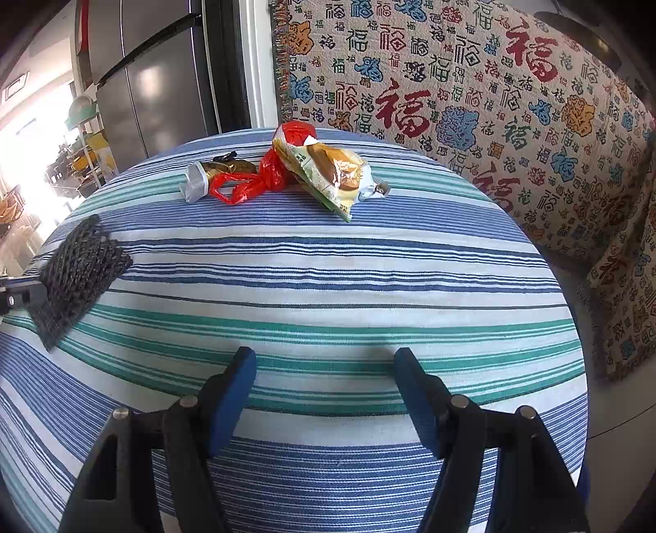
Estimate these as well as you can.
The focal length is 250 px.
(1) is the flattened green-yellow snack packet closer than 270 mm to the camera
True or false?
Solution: true
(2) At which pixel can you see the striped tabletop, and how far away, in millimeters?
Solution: (x=328, y=263), 165 mm
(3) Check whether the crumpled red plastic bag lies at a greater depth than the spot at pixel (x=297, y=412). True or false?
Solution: true
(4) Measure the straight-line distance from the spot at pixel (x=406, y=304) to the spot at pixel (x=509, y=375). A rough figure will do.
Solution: about 80 mm
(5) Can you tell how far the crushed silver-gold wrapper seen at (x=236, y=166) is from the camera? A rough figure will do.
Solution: about 217 mm
